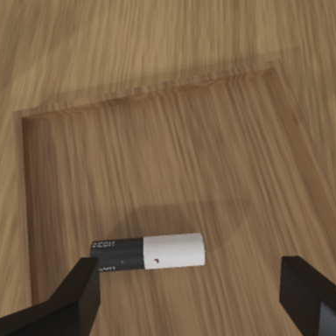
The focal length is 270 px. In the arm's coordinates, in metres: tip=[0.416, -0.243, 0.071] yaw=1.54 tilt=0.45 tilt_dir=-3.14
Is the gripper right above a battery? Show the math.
Battery: pixel (149, 252)
Where the gripper would land: (180, 268)
Error right in the picture ≈ -0.017 m
Error up in the picture ≈ 0.009 m
Picture right, in the arm's axes = (cos(yaw), sin(yaw)) = (cos(1.54), sin(1.54)) = (0.031, 1.000)
Picture up, in the arm's axes = (-sin(yaw), cos(yaw)) = (-1.000, 0.031)
Move = error right × picture right + error up × picture up = -0.017 × (0.031, 1.000) + 0.009 × (-1.000, 0.031) = (-0.010, -0.017) m
Target = tip + move = (0.416, -0.243) + (-0.010, -0.017) = (0.406, -0.260) m
Length of the move = √((-0.010)² + (-0.017)²) = 0.01972 m
Lined up (within 0.02 m)? 0.01972 < 0.02, so yes
